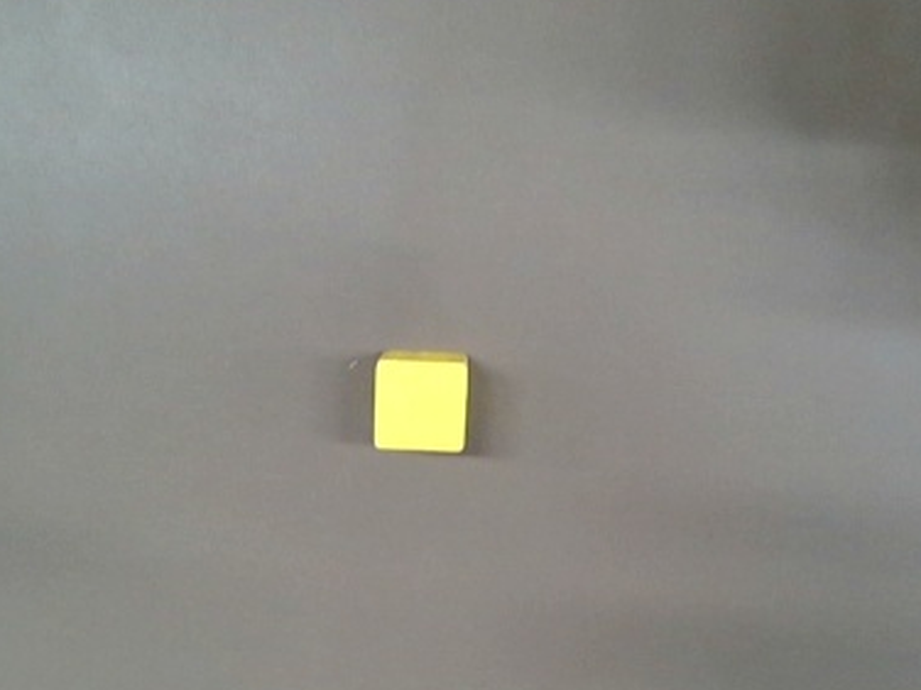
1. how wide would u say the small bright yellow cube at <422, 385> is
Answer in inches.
2.0
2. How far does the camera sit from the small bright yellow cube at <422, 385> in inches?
20.3
